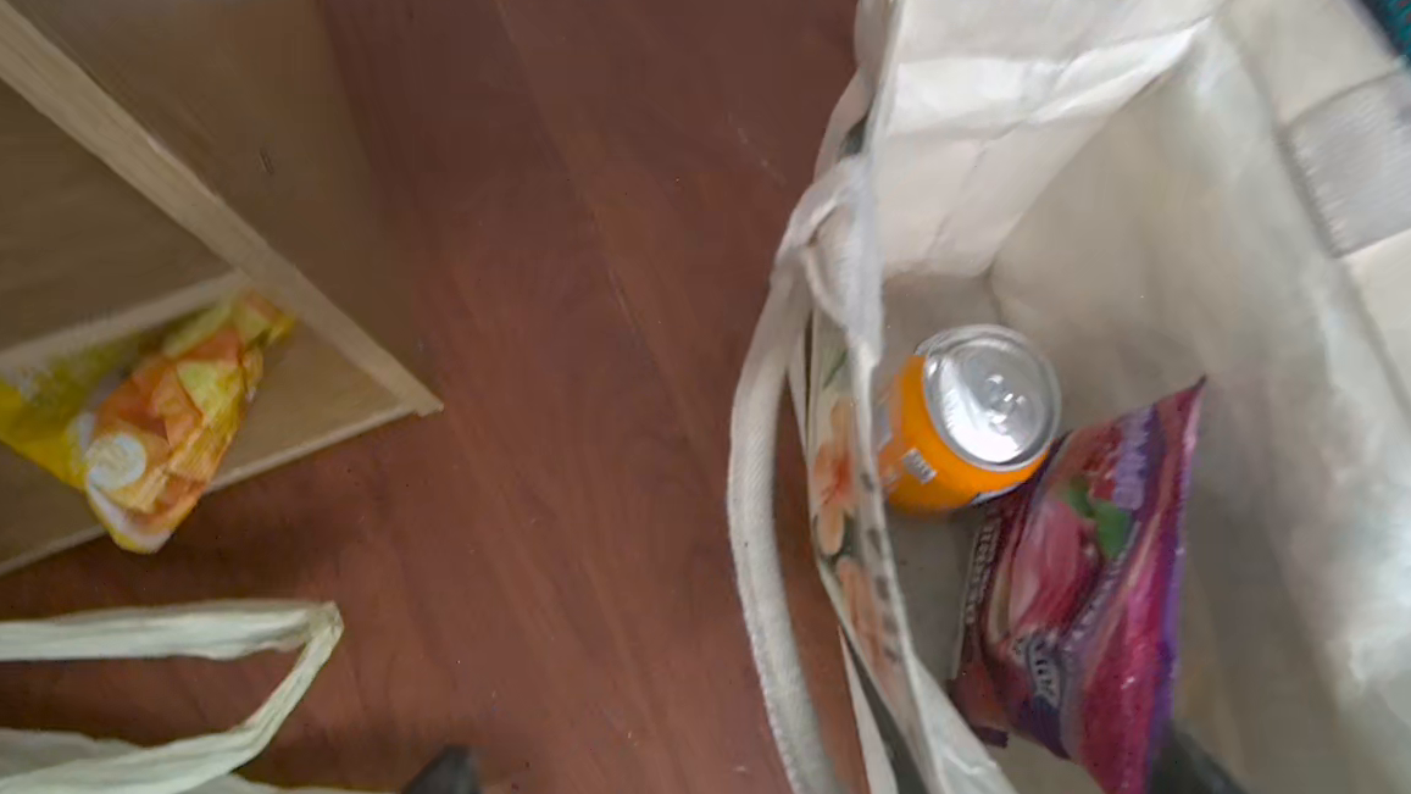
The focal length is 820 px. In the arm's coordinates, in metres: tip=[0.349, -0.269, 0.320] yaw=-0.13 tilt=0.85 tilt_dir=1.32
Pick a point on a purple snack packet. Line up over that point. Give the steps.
Purple snack packet: pixel (1072, 601)
Spot straight below the gripper: (721, 692)
Offset right in the picture ~ 0.115 m
Offset up in the picture ~ 0.028 m
Picture right, in the arm's axes = (cos(yaw), sin(yaw)) = (cos(-0.13), sin(-0.13)) = (0.992, -0.130)
Picture up, in the arm's axes = (-sin(yaw), cos(yaw)) = (0.130, 0.992)
Move = offset right * picture right + offset up * picture up = 0.115 * (0.992, -0.130) + 0.028 * (0.130, 0.992) = (0.118, 0.013) m
Target = tip + move = (0.349, -0.269) + (0.118, 0.013) = (0.467, -0.256) m
Distance to move = sqrt(0.118**2 + 0.013**2) = 0.119 m
Lined up to begin with (within 0.02 m)? 0.119 >= 0.02, so no
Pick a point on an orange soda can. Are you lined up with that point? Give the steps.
Orange soda can: pixel (975, 388)
Spot straight below the gripper: (721, 692)
Offset right in the picture ~ 0.090 m
Offset up in the picture ~ 0.101 m
Picture right, in the arm's axes = (cos(yaw), sin(yaw)) = (cos(-0.13), sin(-0.13)) = (0.992, -0.130)
Picture up, in the arm's axes = (-sin(yaw), cos(yaw)) = (0.130, 0.992)
Move = offset right * picture right + offset up * picture up = 0.090 * (0.992, -0.130) + 0.101 * (0.130, 0.992) = (0.102, 0.088) m
Target = tip + move = (0.349, -0.269) + (0.102, 0.088) = (0.451, -0.181) m
Distance to move = sqrt(0.102**2 + 0.088**2) = 0.135 m
Lined up (within 0.02 m)? 0.135 >= 0.02, so no
